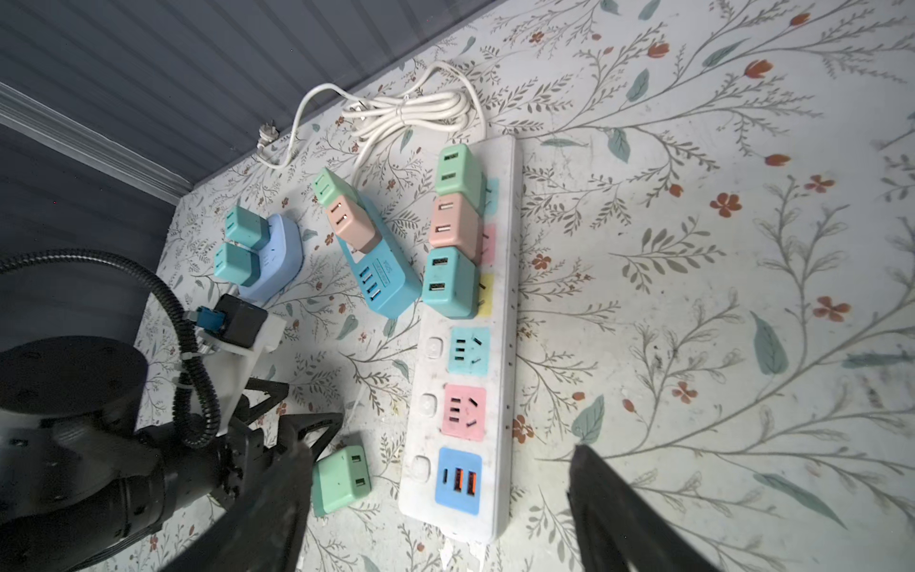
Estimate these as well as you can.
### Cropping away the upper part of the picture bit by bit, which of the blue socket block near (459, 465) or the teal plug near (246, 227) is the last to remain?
the blue socket block

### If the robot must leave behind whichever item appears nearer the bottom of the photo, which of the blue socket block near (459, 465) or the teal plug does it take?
the teal plug

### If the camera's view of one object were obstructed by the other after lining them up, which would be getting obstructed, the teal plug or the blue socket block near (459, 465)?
the teal plug

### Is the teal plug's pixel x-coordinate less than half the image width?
yes

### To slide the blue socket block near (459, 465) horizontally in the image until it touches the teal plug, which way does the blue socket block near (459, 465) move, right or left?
left

